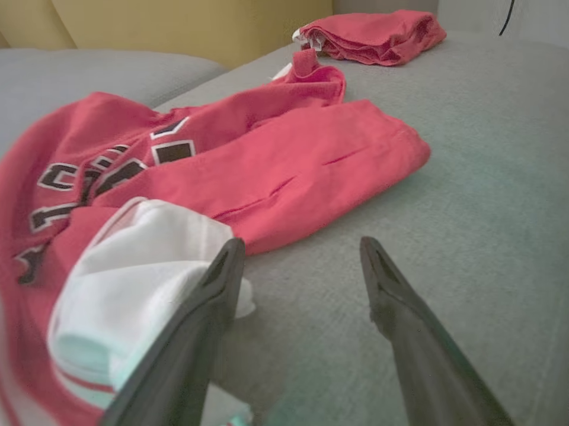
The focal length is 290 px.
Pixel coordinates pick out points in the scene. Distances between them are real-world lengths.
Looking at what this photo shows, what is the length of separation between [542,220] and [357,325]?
14.0 centimetres

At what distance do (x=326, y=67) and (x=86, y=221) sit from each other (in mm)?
225

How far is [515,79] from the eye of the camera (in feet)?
0.96

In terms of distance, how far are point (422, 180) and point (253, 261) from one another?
0.13m

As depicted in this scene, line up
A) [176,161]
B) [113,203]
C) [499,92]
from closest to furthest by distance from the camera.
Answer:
[113,203], [176,161], [499,92]

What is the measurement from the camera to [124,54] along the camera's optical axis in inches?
30.93

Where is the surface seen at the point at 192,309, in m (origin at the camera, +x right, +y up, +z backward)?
(-0.023, -0.025, -0.073)

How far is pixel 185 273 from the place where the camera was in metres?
0.11

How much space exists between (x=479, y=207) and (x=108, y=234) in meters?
0.21

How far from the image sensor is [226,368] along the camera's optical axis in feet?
0.41

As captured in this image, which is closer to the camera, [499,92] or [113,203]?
[113,203]

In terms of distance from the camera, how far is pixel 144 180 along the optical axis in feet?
0.62

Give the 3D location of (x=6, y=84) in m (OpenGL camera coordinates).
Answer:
(-0.688, 0.319, -0.732)

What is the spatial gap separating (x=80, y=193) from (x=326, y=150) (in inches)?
5.98

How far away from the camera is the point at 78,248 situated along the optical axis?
0.484 ft

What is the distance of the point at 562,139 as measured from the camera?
217 mm

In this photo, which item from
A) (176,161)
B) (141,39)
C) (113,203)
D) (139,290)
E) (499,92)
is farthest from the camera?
(141,39)

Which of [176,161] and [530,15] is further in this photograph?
[530,15]

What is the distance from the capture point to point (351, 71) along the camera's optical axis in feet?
1.12

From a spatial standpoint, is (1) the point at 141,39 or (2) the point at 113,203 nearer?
(2) the point at 113,203

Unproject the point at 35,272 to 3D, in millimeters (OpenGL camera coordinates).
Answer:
(-123, -30, -145)

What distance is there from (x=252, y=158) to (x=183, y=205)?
0.187 feet

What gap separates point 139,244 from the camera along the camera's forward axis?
5.16 inches
